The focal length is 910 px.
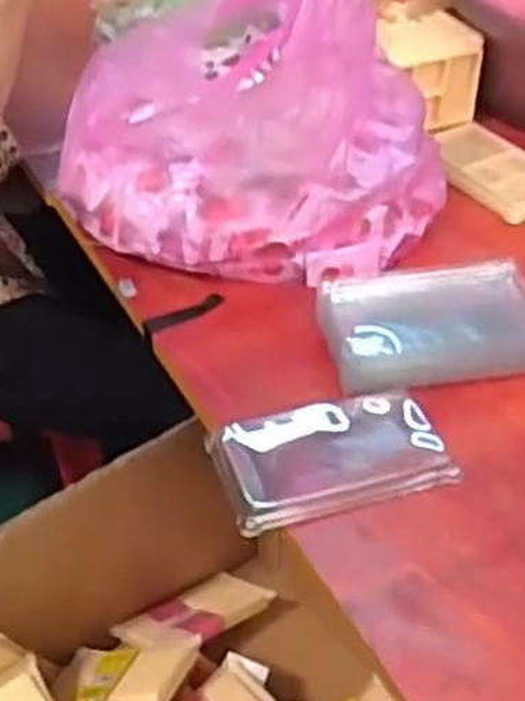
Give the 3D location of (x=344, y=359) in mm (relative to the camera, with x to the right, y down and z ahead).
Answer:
(52, 6, 596)

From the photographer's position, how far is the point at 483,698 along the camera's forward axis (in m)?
0.45

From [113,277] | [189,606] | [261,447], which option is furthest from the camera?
[189,606]

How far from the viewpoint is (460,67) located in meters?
0.85

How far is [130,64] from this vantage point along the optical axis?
2.484ft

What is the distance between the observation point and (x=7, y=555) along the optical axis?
67.1cm

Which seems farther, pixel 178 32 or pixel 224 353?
pixel 178 32

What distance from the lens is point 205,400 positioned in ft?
1.98

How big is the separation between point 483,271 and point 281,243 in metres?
0.14

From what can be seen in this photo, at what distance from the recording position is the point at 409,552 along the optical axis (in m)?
0.51

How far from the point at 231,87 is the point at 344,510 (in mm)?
391

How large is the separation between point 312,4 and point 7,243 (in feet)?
1.82

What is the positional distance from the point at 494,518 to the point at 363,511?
0.08m

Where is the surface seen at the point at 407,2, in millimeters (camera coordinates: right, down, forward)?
(134, -324, 887)

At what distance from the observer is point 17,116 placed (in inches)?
45.81

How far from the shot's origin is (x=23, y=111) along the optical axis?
116.4 centimetres

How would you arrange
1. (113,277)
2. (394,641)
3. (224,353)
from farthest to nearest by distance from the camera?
1. (113,277)
2. (224,353)
3. (394,641)

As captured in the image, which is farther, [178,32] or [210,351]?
[178,32]

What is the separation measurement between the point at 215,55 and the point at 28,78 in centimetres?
44.1

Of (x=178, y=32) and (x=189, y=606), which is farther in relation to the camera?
(x=189, y=606)

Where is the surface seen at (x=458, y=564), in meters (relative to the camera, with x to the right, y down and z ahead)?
(0.109, 0.119, 0.509)

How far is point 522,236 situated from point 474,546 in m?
0.32

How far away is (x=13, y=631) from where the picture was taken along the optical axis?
71.6 cm
